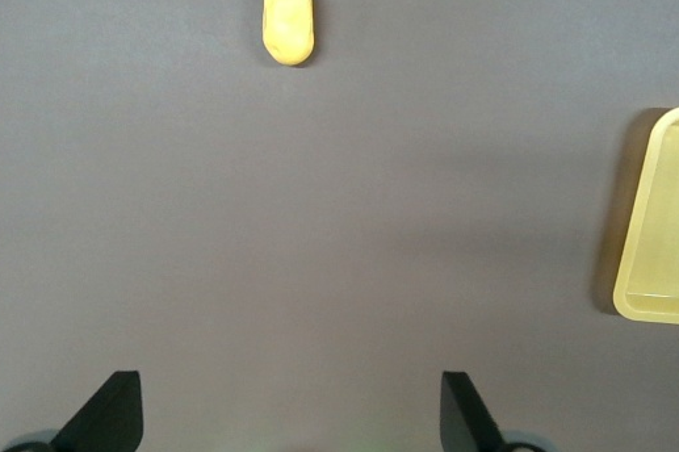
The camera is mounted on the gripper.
Compared with the jaws, is the potato on the left or the right? Reply in plain English.
Left, that's it.
With 20 centimetres more along my pointing direction, would I still be short of the potato? Yes or no?
Yes
The potato relative to the end effector axis, up/down, as seen from the wrist camera? Reply in plain English.
I'd say 22.5 centimetres up.
